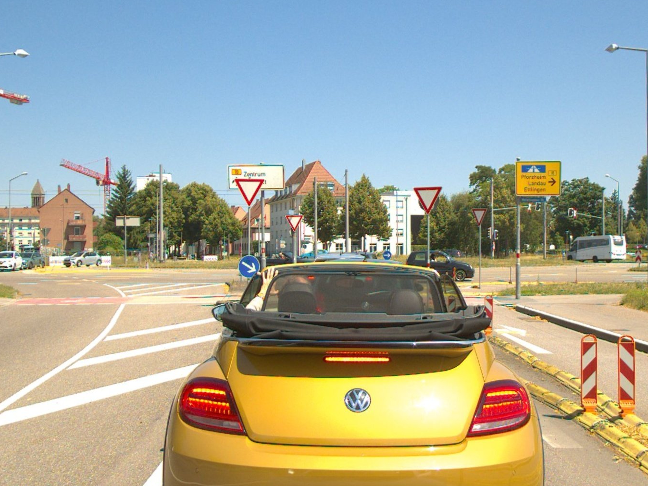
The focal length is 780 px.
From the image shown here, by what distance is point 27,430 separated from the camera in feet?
22.4

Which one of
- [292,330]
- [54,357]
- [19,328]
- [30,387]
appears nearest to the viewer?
[292,330]

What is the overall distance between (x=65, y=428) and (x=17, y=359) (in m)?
5.50

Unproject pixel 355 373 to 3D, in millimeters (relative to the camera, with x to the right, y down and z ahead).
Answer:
(139, 545, 3390)

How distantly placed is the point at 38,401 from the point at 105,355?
3.74 m

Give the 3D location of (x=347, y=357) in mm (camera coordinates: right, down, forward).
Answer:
(105, 487, 3469)

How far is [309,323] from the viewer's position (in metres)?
3.73

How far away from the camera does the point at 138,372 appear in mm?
10078

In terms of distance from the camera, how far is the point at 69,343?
1395 centimetres

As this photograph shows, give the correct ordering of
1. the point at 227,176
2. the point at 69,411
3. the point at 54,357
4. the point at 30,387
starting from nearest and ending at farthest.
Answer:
the point at 69,411 → the point at 30,387 → the point at 54,357 → the point at 227,176

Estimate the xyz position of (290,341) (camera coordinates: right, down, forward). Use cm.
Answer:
(-15, 43, 357)

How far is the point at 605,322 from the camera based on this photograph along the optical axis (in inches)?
621

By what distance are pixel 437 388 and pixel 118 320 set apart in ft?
52.3

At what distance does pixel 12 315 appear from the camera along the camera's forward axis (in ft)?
70.3

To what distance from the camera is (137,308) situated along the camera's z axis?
72.7ft

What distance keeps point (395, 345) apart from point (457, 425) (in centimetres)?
43

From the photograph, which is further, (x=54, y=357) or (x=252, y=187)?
(x=252, y=187)

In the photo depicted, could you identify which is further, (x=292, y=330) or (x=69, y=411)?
(x=69, y=411)

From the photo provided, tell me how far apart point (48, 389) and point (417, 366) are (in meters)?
6.82

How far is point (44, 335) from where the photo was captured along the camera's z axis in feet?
51.3

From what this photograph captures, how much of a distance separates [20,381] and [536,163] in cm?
1960

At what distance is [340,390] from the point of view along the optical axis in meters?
3.31

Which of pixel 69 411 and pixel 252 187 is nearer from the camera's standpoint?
pixel 69 411
